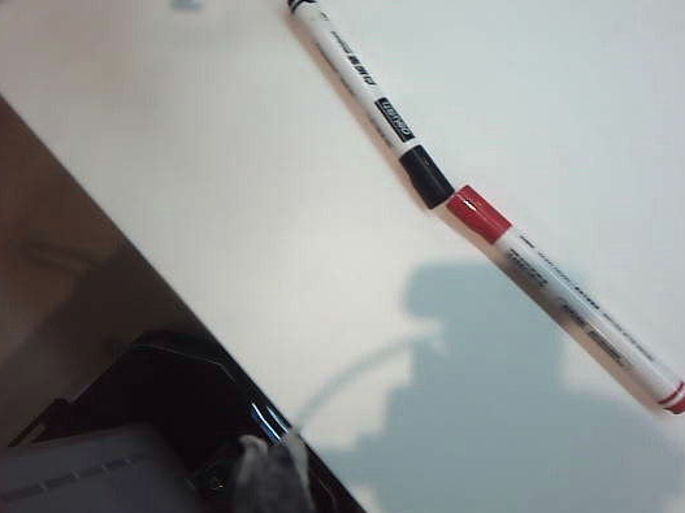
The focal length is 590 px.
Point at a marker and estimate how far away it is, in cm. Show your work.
Position in the image: (465, 204)
Edges: (314, 44), (664, 408)
Size in the image = √((664 - 314)² + (408 - 44)²) = 505 px
Actual size ≈ 25.9 cm
Distance = focal length · actual size / size in the image = 590 · 25.9 / 505 = 30.3 cm
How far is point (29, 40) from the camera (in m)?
0.369
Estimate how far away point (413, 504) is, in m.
0.295
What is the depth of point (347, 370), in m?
0.310
